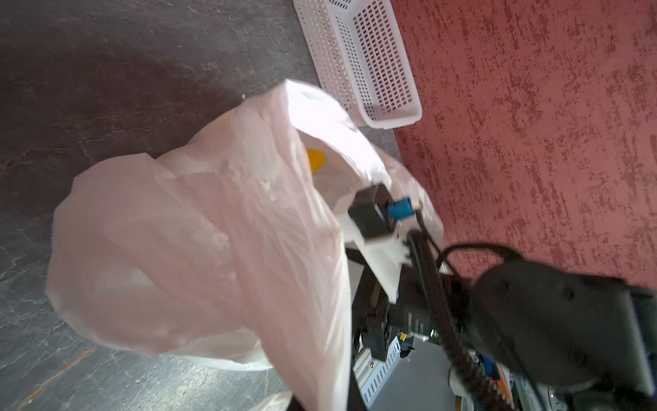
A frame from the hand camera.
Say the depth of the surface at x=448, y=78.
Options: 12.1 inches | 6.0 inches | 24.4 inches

24.4 inches

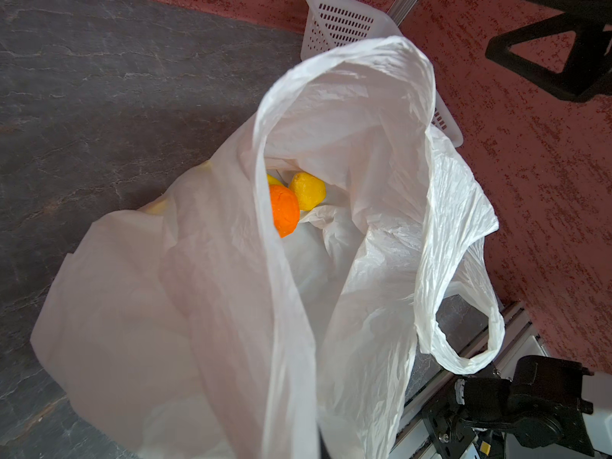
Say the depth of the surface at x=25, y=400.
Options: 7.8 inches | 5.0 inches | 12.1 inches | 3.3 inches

7.8 inches

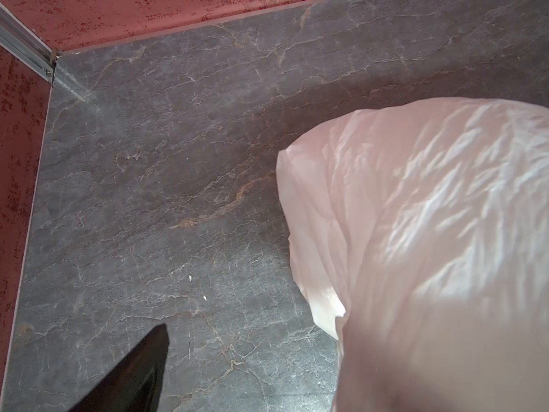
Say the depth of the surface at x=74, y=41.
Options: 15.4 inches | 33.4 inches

15.4 inches

